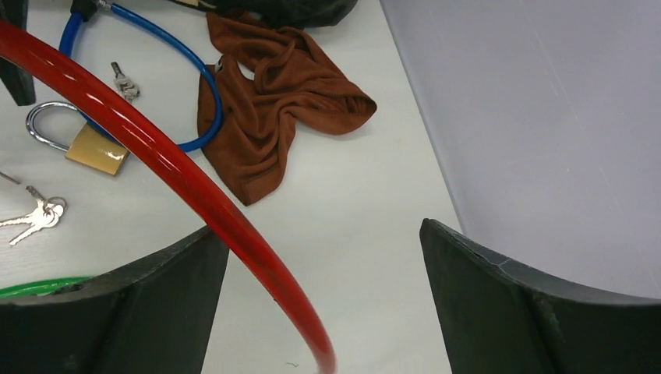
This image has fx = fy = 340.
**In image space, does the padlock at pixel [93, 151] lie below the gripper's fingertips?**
no

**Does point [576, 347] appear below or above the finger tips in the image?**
below

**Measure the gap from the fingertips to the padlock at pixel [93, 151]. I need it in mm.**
341 mm

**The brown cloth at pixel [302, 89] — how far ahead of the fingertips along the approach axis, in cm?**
38 cm

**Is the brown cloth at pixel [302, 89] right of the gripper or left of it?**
left

